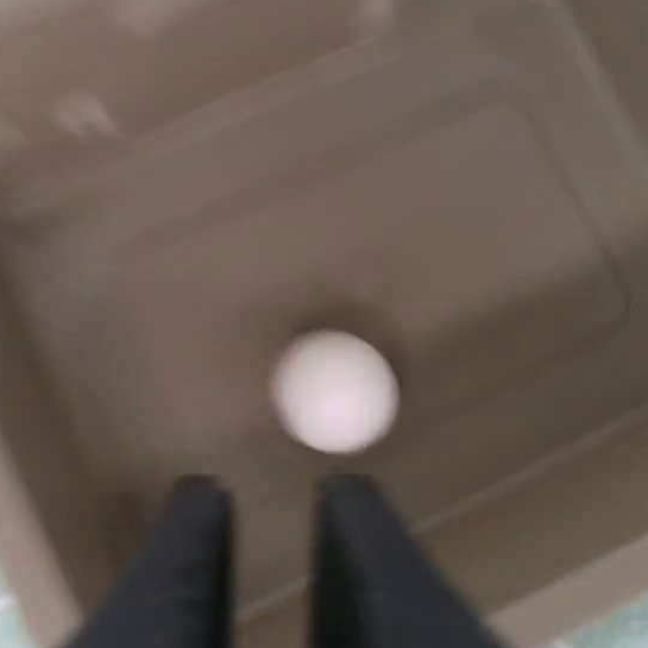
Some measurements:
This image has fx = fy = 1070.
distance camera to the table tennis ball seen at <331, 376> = 0.349 metres.
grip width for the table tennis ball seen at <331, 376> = 0.043 metres.
